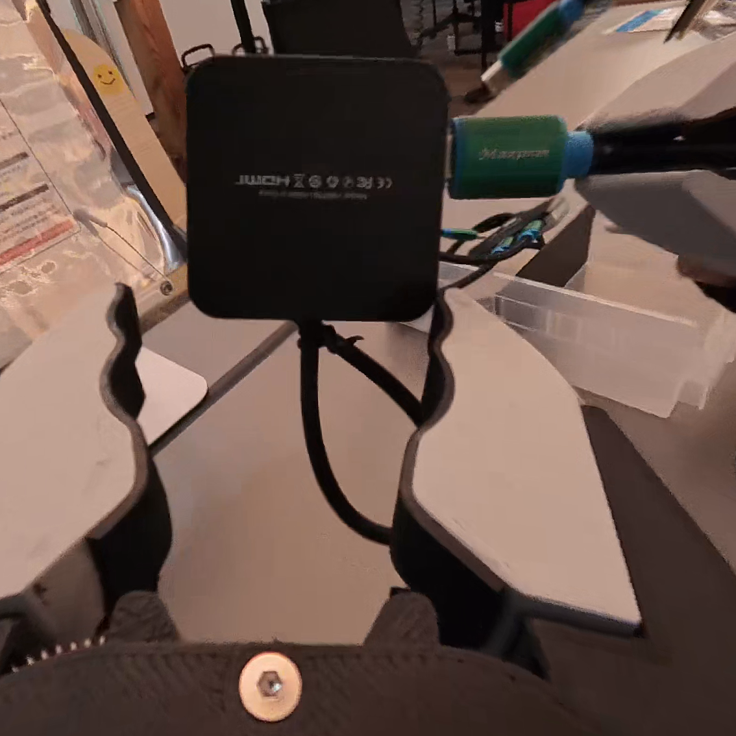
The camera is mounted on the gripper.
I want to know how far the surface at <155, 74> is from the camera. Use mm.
~2605 mm
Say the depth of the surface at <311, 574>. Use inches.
~14.7 in
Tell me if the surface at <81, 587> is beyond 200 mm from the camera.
no
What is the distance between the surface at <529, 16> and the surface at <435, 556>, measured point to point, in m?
~4.872 m
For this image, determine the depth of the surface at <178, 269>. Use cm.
~43.8 cm
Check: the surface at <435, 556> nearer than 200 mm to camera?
yes
